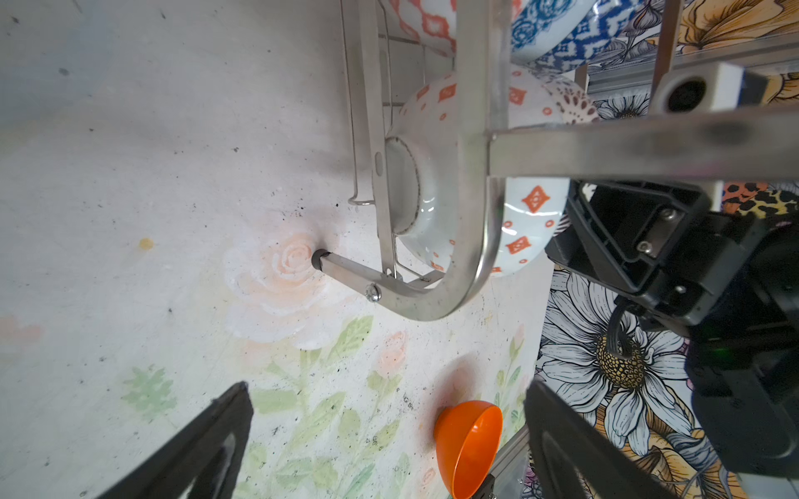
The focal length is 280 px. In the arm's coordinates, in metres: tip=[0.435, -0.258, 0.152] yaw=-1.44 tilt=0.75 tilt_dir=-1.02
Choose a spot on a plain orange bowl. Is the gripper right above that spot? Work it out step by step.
Plain orange bowl: at (467, 433)
Where the gripper would land: (257, 289)
Gap right in the image ≈ 0.200 m
Gap up in the image ≈ -0.199 m
Image right, in the arm's axes = (cos(yaw), sin(yaw)) = (cos(-1.44), sin(-1.44)) = (0.130, -0.991)
Image up, in the arm's axes = (-sin(yaw), cos(yaw)) = (0.991, 0.130)
Move = gap right × image right + gap up × image up = 0.200 × (0.130, -0.991) + (-0.199) × (0.991, 0.130) = (-0.171, -0.224) m
Goal = tip + move = (0.435, -0.258) + (-0.171, -0.224) = (0.264, -0.482) m
Length of the move = √((-0.171)² + (-0.224)²) = 0.282 m
Lined up (within 0.02 m)? 0.282 ≥ 0.02, so no
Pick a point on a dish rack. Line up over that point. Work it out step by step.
Dish rack: at (642, 148)
Where the gripper would land: (257, 289)
Gap right in the image ≈ 0.023 m
Gap up in the image ≈ 0.074 m
Image right, in the arm's axes = (cos(yaw), sin(yaw)) = (cos(-1.44), sin(-1.44)) = (0.130, -0.991)
Image up, in the arm's axes = (-sin(yaw), cos(yaw)) = (0.991, 0.130)
Move = gap right × image right + gap up × image up = 0.023 × (0.130, -0.991) + 0.074 × (0.991, 0.130) = (0.076, -0.013) m
Goal = tip + move = (0.435, -0.258) + (0.076, -0.013) = (0.511, -0.271) m
Length of the move = √(0.076² + (-0.013)²) = 0.077 m
Already lined up (within 0.02 m)? 0.077 ≥ 0.02, so no
